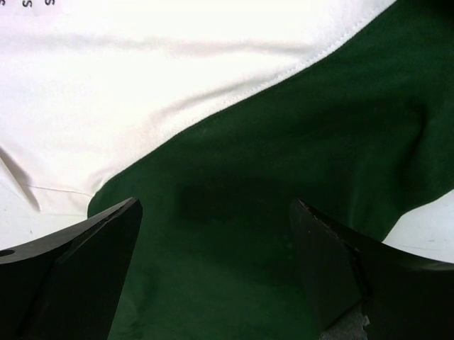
### Should the camera swing left or right to bring the white hem seen at <142, 85> toward the centre of the view?
Left

### If this photo were printed and then turned round through a half circle, which side would the white hem seen at <142, 85> be on, right or left?
Right

